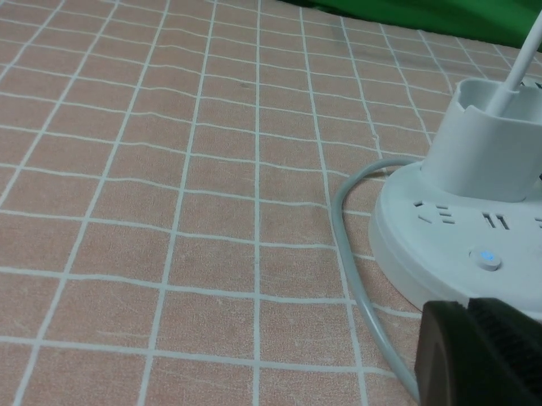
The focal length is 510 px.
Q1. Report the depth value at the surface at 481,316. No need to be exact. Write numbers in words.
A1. Eleven centimetres

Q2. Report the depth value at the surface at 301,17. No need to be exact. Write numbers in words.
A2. Sixty centimetres

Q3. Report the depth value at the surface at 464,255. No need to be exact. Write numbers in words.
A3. Twenty-seven centimetres

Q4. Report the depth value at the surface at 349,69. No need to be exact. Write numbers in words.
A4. Fifty-one centimetres

